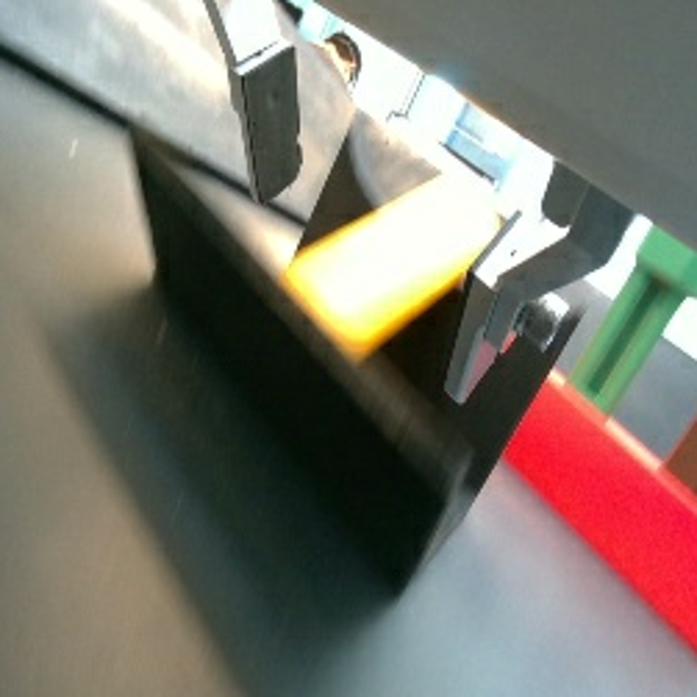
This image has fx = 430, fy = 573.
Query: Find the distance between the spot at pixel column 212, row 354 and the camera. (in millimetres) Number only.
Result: 141
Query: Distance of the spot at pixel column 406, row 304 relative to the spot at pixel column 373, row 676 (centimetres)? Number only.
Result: 8.3
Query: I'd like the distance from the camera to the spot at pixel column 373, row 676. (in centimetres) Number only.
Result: 8.7
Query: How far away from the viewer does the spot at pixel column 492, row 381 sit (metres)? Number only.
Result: 0.171
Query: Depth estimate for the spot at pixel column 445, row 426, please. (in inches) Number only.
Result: 7.1
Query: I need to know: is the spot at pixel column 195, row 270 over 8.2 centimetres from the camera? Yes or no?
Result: yes
